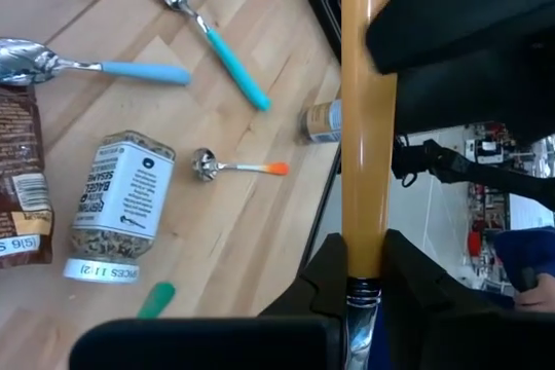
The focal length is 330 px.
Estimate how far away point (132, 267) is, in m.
0.233
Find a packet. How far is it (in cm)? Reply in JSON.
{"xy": [17, 154], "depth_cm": 20.7}
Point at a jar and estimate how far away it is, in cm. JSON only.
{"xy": [122, 200], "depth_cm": 23.0}
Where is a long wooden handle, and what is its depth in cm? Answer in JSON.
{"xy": [367, 154], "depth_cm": 10.1}
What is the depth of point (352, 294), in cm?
9.5
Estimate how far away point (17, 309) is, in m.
0.212
